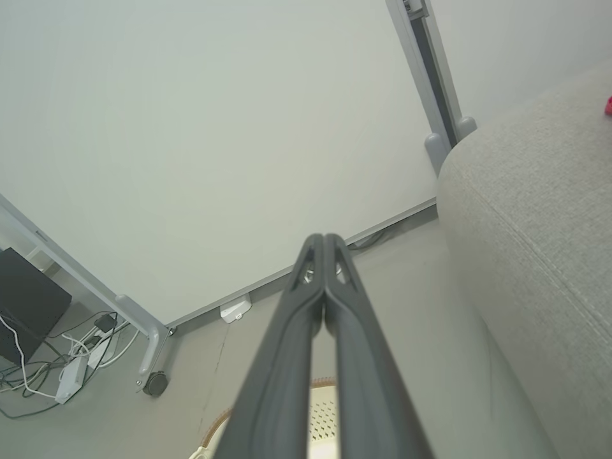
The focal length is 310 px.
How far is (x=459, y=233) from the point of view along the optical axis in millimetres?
368

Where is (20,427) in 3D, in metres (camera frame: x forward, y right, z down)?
(1.166, -1.069, 0.742)

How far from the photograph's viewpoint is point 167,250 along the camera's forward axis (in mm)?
853

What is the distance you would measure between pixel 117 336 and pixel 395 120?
4.390 ft

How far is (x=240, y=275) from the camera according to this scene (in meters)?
0.905

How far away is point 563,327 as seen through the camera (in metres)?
0.203

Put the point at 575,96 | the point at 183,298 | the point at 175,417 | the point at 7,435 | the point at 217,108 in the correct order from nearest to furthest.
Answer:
1. the point at 575,96
2. the point at 217,108
3. the point at 175,417
4. the point at 183,298
5. the point at 7,435

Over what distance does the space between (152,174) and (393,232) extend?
64.0 centimetres

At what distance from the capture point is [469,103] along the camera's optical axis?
25.83 inches

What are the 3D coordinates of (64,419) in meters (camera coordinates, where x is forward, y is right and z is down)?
(1.049, -0.804, 0.634)

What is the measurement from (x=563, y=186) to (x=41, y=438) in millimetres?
1544

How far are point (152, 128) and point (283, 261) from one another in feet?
1.481

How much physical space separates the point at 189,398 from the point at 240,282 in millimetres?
322

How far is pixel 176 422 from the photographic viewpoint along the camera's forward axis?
2.571 ft

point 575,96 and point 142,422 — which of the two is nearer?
point 575,96

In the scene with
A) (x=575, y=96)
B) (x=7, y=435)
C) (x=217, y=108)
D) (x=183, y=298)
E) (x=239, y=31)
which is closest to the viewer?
(x=575, y=96)

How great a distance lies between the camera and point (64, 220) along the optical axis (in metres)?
0.801

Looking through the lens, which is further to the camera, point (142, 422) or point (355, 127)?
point (142, 422)

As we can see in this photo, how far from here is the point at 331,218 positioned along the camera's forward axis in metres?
0.808

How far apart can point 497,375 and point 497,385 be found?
0.015 m

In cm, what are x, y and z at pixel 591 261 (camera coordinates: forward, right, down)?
(19.7, 19.7, 2.2)

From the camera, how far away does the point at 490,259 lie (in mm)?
296
